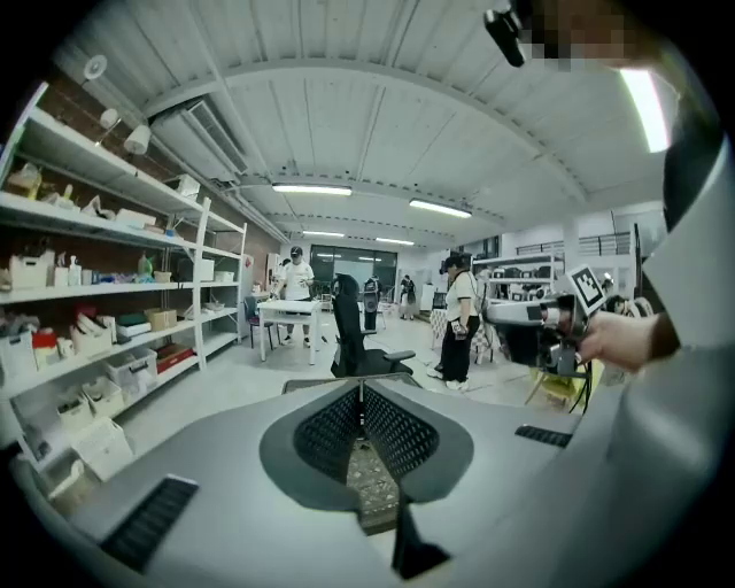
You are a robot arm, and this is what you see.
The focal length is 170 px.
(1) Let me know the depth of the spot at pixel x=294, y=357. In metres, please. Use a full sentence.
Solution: The z-distance from the camera to the spot at pixel x=294, y=357 is 2.33 metres.
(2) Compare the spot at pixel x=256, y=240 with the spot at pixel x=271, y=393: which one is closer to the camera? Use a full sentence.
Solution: Comparing the spot at pixel x=256, y=240 with the spot at pixel x=271, y=393, the nearer to the camera is the spot at pixel x=271, y=393.
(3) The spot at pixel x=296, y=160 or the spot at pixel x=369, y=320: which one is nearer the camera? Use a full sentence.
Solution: In this photo, of the spot at pixel x=296, y=160 and the spot at pixel x=369, y=320, the one closer to the camera is the spot at pixel x=296, y=160.
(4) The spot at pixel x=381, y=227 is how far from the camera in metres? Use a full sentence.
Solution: In camera coordinates, the spot at pixel x=381, y=227 has a depth of 4.76 metres.
